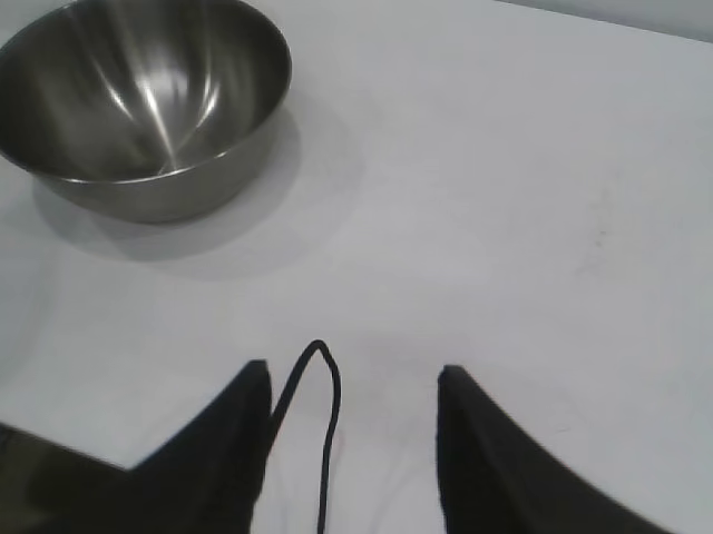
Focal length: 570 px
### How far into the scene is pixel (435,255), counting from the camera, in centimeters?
38.2 cm or so.

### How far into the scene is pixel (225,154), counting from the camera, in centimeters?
33.1 cm or so.

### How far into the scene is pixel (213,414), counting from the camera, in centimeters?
9.4 cm or so.

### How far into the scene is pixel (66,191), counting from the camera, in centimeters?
33.5 cm or so.

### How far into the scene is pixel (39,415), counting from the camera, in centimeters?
31.6 cm or so.

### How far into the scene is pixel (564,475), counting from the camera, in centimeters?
8.2 cm or so.

